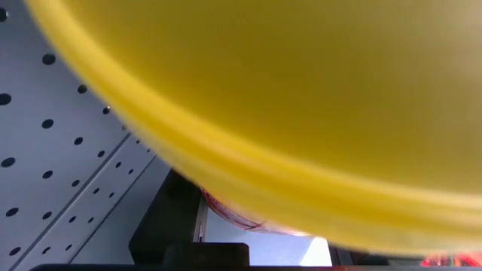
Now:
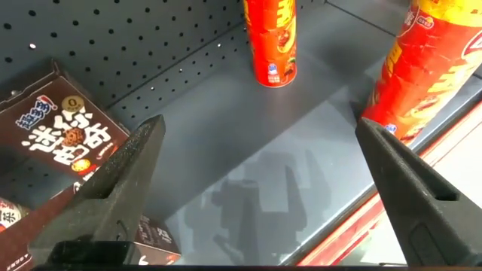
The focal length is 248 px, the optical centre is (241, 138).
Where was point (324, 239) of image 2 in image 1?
out of view
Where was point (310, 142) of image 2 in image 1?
out of view
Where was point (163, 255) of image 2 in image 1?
out of view
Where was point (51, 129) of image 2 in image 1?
out of view
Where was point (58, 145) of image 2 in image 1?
out of view
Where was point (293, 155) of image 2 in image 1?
out of view
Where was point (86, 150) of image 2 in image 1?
out of view
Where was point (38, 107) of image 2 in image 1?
out of view
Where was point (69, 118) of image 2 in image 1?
out of view
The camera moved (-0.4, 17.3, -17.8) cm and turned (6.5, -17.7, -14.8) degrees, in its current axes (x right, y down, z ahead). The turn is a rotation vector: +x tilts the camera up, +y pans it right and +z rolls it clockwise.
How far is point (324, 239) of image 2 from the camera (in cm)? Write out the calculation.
In image 1: out of view, so can't triangulate
Depth by eye ≈ 26.8 cm
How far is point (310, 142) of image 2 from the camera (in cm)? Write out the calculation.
In image 1: out of view, so can't triangulate
Depth by eye ≈ 32.5 cm
